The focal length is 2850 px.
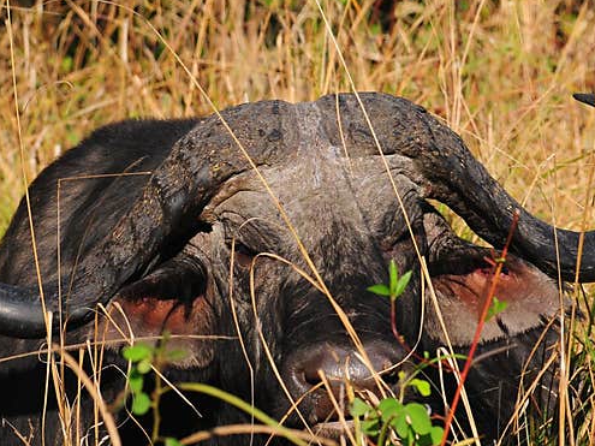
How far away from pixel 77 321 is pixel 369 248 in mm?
838

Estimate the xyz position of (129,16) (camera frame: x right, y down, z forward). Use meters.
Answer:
(-0.89, -1.09, 15.02)

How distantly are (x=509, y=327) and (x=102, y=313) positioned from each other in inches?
47.9

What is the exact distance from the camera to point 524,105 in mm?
12692

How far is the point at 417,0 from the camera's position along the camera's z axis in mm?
15774

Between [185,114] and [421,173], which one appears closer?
[421,173]

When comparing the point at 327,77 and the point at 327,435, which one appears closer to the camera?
the point at 327,435

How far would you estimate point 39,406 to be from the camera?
852cm

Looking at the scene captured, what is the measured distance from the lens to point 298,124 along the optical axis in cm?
836

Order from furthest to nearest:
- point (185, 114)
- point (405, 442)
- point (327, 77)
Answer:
point (185, 114)
point (327, 77)
point (405, 442)

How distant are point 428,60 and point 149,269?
438 cm

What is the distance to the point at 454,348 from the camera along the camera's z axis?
8.57 meters

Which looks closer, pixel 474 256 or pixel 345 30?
pixel 474 256

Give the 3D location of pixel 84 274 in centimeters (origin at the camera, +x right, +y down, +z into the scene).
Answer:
(-60, 14, 799)

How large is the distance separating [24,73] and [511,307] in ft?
22.9

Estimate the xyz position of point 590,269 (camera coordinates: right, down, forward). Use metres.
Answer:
(0.83, 0.13, 8.09)

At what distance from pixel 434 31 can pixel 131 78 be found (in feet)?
10.8

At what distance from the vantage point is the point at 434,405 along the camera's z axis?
316 inches

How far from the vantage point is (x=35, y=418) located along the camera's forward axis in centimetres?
848

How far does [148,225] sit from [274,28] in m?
8.15

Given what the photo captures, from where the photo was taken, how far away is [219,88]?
14.2 meters

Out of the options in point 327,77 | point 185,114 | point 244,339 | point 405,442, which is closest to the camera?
point 405,442

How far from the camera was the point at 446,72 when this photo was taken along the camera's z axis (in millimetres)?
13089
